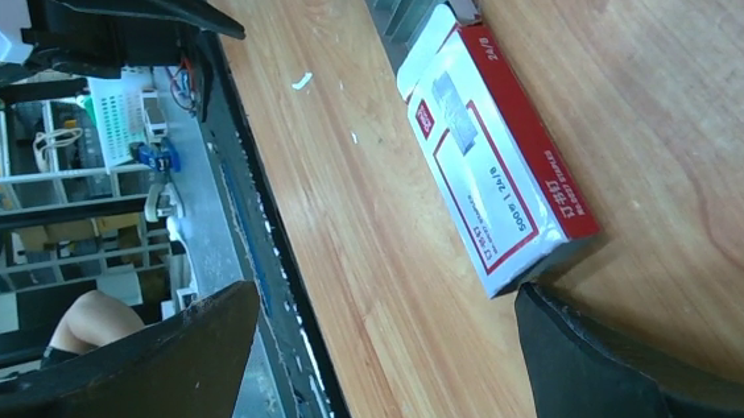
What forward advance puts the fingertips level with the box at (516, 205)? (Unit: cm)
0.9 cm.
Q: lateral offset of the box at (516, 205) from the end effector's fingertips.
A) right 3.4 cm
B) left 3.4 cm
A)
